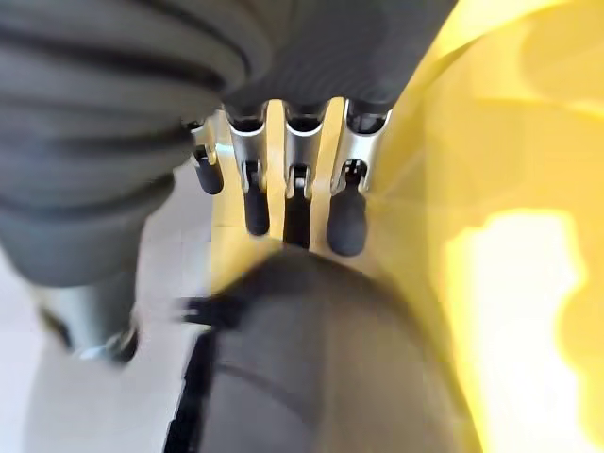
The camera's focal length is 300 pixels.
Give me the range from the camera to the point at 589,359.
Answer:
Depth: 130 millimetres.
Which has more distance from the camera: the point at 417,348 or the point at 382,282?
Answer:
That's the point at 382,282.
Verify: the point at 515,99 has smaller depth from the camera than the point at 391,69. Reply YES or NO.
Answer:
NO
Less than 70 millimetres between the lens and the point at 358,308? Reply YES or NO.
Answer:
NO
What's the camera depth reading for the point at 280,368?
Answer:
103 millimetres.
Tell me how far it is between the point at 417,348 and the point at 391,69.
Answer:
About 119 millimetres apart.
